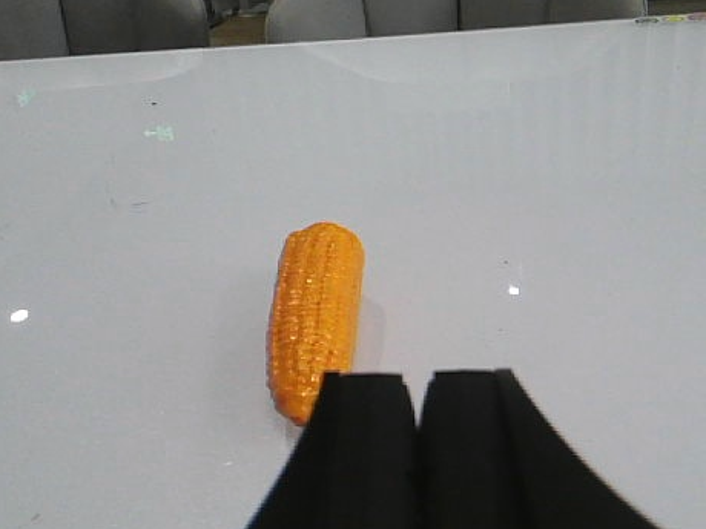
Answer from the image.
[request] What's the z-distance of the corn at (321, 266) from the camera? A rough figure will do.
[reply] Approximately 15 in.
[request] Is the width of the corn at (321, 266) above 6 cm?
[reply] Nope.
